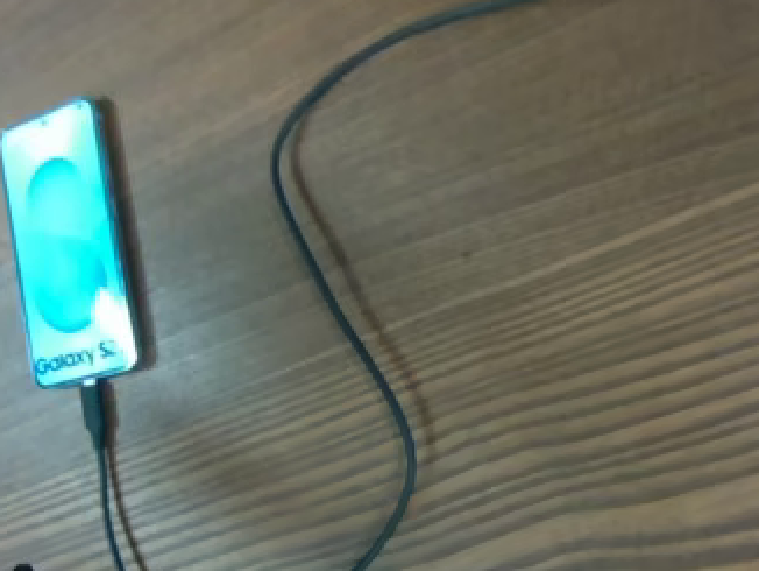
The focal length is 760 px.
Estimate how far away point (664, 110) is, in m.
0.307
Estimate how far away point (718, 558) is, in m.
0.299
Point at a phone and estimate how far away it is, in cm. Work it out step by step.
Position in the image: (52, 147)
Opposite edges: (46, 113), (88, 378)
Size in pixels = √((88 - 46)² + (378 - 113)²) = 268 px
Real size ≈ 14.4 cm
Depth = focal length × real size / size in pixels = 760 × 14.4 / 268 = 40.8 cm
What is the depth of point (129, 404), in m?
0.393
